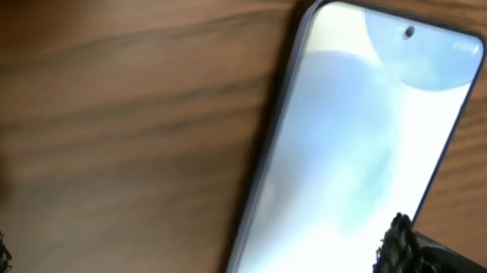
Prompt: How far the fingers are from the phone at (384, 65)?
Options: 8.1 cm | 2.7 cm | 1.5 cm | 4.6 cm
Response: 8.1 cm

